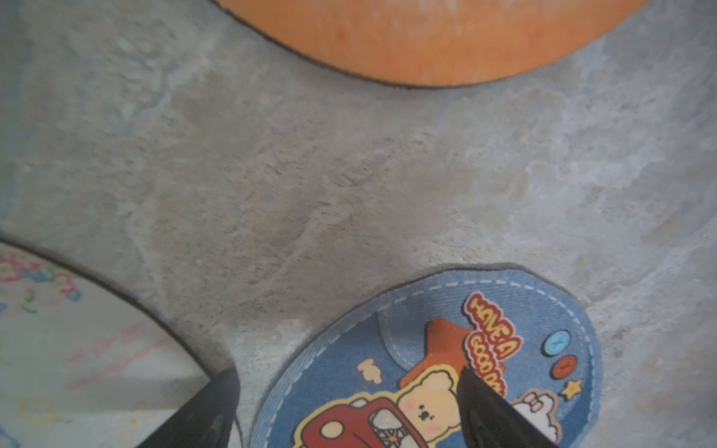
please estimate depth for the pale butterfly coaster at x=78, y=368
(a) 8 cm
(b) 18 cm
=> a
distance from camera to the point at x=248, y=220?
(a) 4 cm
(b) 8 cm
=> b
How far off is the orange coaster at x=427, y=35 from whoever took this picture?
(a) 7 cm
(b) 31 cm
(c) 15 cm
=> a
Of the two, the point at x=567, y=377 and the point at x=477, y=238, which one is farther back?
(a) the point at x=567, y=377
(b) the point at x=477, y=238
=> a
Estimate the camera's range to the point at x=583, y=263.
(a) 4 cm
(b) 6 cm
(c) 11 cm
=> c
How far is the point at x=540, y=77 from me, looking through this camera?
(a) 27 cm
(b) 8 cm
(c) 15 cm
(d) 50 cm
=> b
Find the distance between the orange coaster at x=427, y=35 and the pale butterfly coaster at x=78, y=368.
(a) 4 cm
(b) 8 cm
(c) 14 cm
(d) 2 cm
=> c
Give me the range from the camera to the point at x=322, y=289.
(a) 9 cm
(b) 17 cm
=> a
